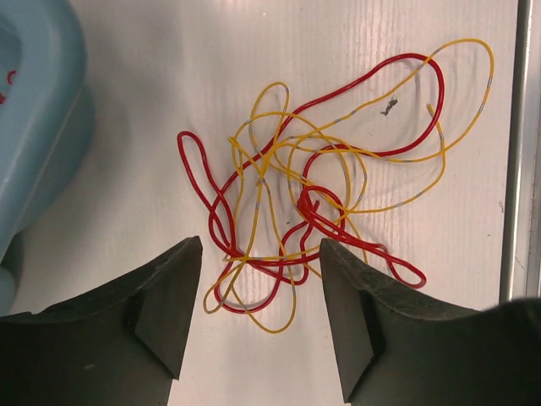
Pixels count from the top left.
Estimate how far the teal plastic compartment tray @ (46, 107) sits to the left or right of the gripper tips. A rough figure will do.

3 in left.

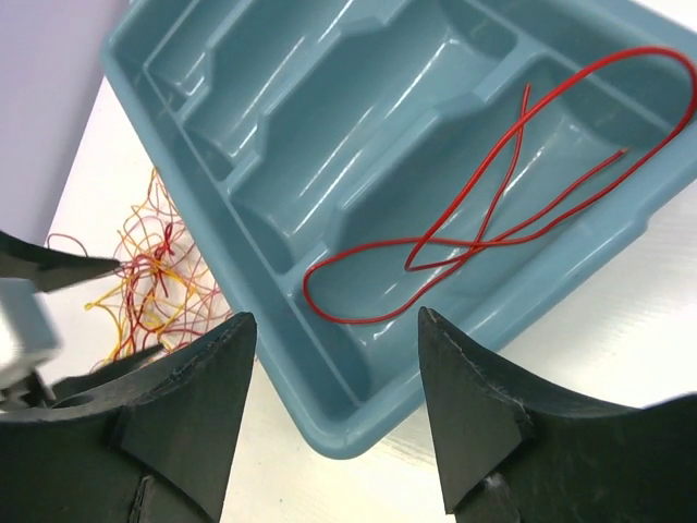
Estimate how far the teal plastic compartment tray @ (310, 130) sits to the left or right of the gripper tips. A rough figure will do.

1 in left.

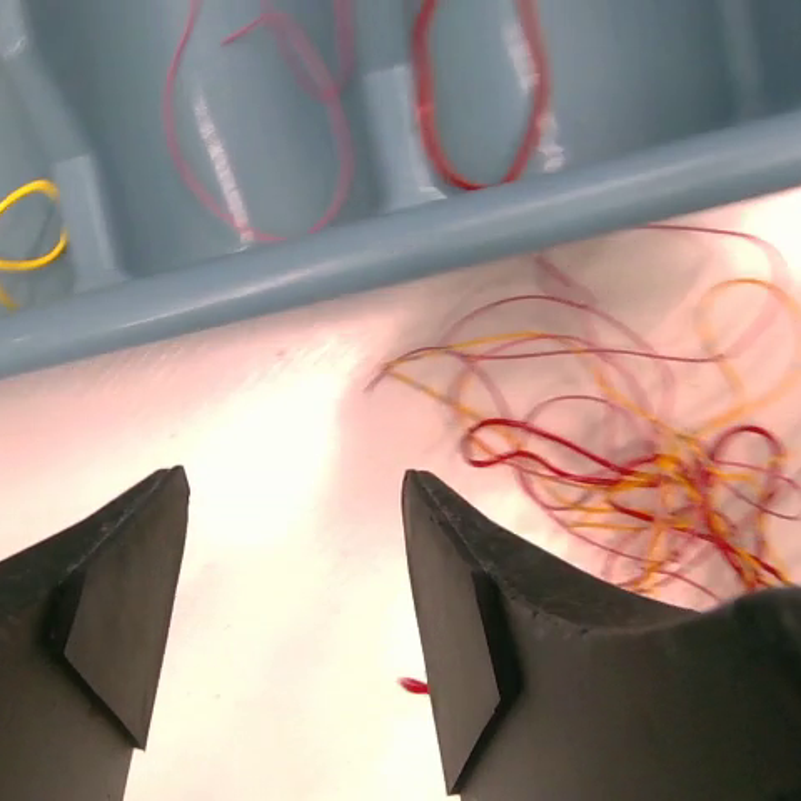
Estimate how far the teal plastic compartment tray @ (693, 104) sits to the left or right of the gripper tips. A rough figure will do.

6 in right.

